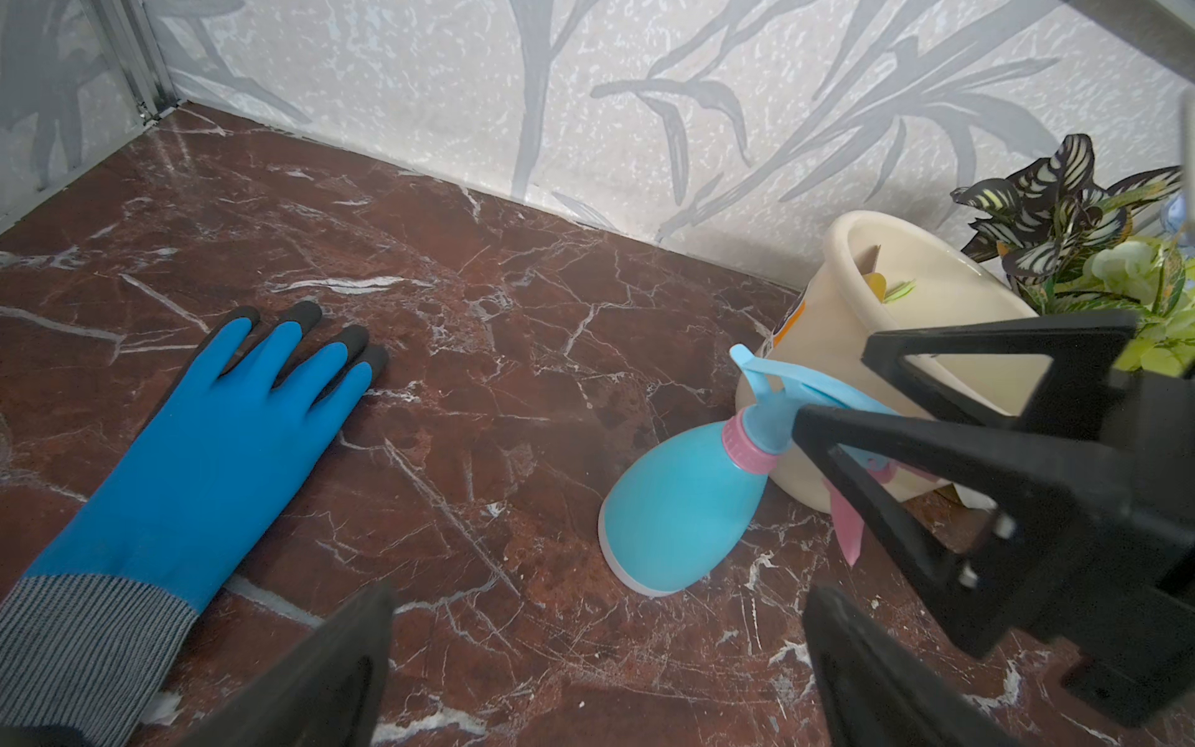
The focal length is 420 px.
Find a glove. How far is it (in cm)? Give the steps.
Position in the image: (213, 451)
Opposite edges: (107, 477), (237, 566)
Size in the image = √((237 − 107)² + (566 − 477)²) = 158 px
True size ≈ 8.3 cm
Depth = focal length × true size / size in the image = 420 × 8.3 / 158 = 22.1 cm
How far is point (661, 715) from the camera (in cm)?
26.0
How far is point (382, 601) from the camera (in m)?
0.092
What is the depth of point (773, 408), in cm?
19.5
